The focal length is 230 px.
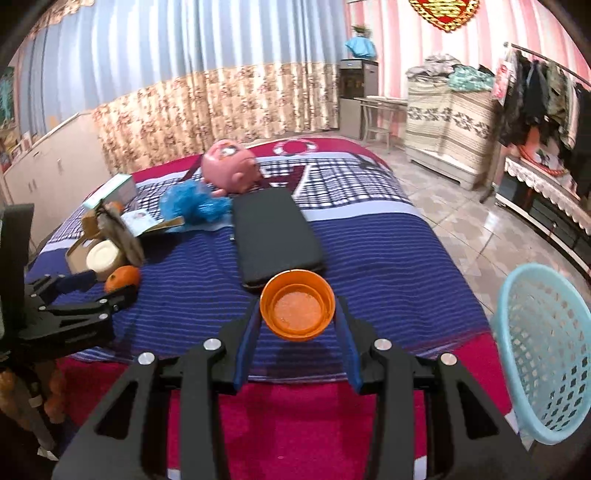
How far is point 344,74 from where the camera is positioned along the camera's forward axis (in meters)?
2.156

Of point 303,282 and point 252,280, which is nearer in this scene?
point 303,282

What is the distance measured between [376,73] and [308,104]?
3.088 feet

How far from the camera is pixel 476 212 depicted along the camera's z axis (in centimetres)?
118.4

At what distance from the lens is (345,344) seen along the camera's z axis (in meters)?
0.084

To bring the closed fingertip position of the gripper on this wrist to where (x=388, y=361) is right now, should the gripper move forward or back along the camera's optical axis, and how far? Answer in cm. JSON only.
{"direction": "back", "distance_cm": 6.4}

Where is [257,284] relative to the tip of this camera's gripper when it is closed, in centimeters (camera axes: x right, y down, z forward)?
(-3.4, -0.1, 6.2)

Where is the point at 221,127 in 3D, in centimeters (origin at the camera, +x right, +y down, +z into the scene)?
(-80.4, -122.9, 212.6)

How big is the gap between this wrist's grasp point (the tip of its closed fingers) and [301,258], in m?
0.076

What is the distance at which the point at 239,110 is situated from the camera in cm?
211.5

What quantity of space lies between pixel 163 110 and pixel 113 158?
0.696 meters

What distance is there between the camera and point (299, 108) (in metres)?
2.400

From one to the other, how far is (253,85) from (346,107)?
113.8 centimetres

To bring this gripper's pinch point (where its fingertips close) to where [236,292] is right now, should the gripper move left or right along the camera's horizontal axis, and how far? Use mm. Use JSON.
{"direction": "left", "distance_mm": 53}

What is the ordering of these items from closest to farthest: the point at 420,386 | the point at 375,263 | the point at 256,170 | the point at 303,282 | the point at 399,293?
the point at 420,386 → the point at 303,282 → the point at 399,293 → the point at 375,263 → the point at 256,170

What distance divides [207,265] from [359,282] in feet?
0.493

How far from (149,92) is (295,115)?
1.707m

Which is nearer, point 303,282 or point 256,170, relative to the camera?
point 303,282

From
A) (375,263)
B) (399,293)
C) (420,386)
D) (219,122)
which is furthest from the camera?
(219,122)

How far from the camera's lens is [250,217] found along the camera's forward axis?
0.257 metres

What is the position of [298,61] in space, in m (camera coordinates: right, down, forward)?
(0.029, -2.096, 2.012)

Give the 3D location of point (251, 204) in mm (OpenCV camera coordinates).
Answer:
(-56, -47, 277)

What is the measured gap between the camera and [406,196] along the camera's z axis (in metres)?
0.309

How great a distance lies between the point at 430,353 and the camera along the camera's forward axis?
13.1 centimetres

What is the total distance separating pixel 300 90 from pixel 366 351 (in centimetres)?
285.7

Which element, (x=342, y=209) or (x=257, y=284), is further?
(x=342, y=209)

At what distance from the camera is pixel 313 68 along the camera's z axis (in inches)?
83.38
